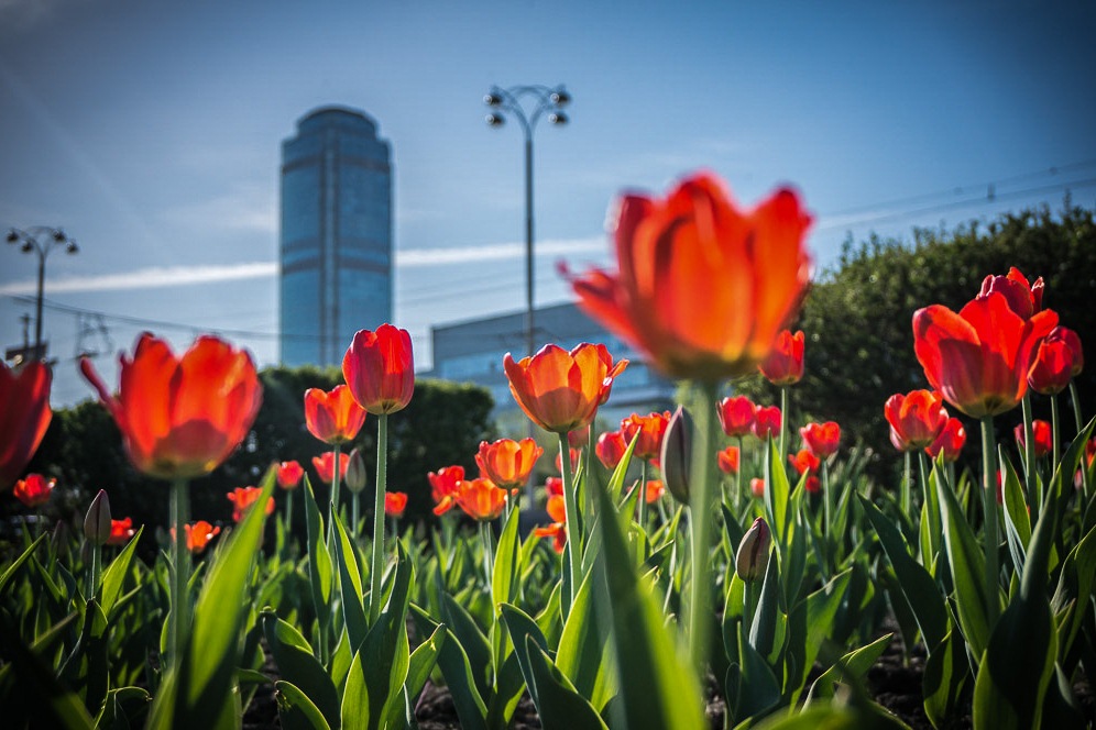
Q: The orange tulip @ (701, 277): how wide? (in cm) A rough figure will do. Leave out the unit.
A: 7
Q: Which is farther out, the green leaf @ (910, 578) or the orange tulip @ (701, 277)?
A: green leaf
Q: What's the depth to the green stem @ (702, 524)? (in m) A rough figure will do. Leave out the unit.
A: 0.32
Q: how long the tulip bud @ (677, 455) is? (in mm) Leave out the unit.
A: 53
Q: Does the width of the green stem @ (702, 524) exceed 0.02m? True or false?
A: False
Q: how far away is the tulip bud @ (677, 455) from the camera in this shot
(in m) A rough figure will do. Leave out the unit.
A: 0.52
